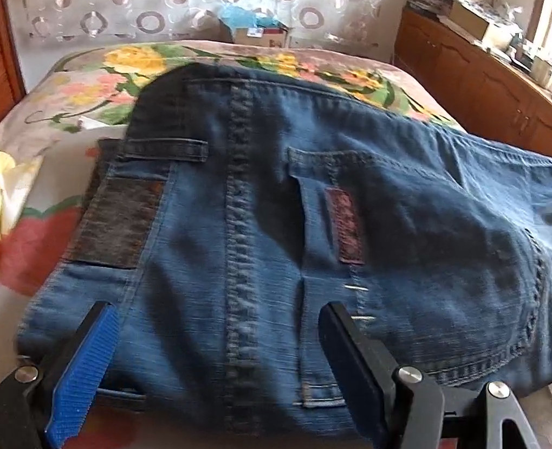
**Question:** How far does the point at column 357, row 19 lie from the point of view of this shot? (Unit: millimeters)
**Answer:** ~1767 mm

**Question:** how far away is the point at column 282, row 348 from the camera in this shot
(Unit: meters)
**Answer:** ~0.134 m

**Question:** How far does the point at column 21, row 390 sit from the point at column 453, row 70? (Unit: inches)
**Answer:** ~80.1 in

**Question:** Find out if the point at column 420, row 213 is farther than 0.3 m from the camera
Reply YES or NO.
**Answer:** NO

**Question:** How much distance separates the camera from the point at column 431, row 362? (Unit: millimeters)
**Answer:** ~130 mm

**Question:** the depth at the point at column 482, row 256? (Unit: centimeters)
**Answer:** ~16.8 cm

